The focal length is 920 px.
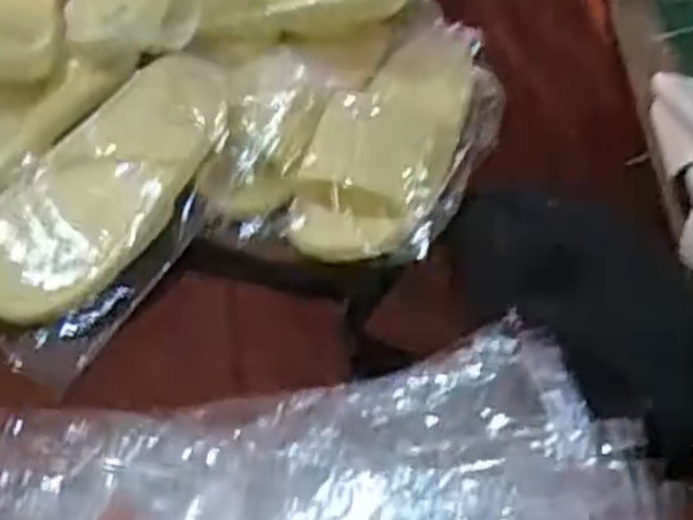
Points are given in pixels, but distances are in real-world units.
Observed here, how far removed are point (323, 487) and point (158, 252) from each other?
0.229 metres

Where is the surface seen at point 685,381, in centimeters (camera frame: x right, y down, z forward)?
(22.7, 8.1, 60.7)

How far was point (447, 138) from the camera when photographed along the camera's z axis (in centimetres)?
77.0

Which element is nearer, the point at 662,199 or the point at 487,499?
the point at 487,499

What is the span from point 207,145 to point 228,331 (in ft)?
0.503

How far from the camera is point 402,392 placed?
24.40 inches

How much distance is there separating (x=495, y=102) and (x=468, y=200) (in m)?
0.155

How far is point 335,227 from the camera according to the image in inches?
28.02

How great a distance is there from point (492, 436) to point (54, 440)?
0.889 ft

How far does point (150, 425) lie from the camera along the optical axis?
1.948ft

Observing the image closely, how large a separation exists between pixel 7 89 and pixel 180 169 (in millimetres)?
151

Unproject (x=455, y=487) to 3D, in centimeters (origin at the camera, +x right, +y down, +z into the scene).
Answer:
(6.9, 14.5, 58.7)

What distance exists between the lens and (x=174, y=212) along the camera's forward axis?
723mm

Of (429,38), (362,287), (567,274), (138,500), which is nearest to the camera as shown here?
(138,500)

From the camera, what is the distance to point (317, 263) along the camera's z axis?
0.731m

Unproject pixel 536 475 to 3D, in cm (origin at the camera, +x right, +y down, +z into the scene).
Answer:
(12.0, 13.6, 57.7)

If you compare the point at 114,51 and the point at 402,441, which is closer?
the point at 402,441

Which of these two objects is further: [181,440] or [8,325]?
[8,325]

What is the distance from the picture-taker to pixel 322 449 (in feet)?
1.989

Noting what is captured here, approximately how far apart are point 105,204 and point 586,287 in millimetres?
361

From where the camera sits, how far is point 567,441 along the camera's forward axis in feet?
1.884

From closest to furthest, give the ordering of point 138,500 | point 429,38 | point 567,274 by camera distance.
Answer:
point 138,500 < point 567,274 < point 429,38

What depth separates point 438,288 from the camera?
0.721 metres
